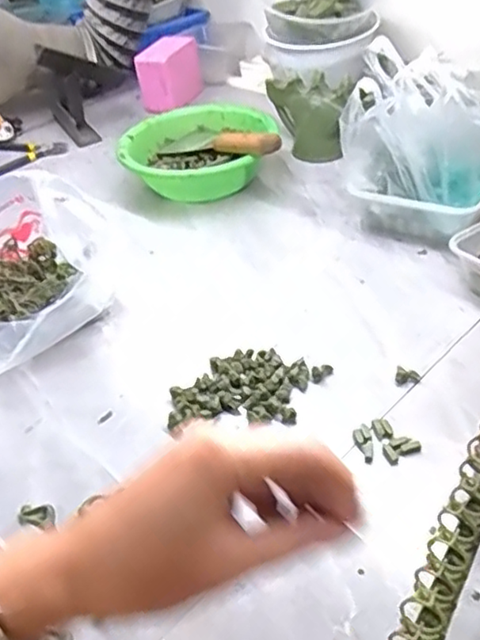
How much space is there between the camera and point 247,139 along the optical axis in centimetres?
76.1

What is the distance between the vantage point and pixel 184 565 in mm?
260

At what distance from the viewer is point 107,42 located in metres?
1.065

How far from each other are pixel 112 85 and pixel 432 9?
547 mm

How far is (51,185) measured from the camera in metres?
0.604

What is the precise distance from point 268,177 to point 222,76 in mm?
312

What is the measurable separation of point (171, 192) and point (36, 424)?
1.167 ft

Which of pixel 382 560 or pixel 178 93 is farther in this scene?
pixel 178 93

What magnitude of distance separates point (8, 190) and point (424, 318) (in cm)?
42.0

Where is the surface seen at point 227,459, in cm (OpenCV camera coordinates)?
(-0.5, 5.8, 26.2)

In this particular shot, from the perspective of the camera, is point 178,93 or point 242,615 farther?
point 178,93

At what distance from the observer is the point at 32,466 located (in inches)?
20.29

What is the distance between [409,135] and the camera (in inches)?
25.26

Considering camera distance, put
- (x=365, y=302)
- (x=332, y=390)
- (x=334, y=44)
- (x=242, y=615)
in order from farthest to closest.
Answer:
(x=334, y=44)
(x=365, y=302)
(x=332, y=390)
(x=242, y=615)

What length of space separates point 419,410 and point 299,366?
10.9 cm

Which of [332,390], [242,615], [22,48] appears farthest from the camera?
[22,48]

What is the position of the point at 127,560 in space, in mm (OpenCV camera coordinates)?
(-45, 96, 252)

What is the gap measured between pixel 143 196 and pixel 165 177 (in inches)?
3.02

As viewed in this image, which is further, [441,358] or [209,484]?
[441,358]

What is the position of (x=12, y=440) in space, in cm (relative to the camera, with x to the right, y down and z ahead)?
(-19.0, 10.1, 53.2)

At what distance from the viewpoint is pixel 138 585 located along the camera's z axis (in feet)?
0.838

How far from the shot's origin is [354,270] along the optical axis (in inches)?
26.14

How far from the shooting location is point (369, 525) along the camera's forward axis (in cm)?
43.1
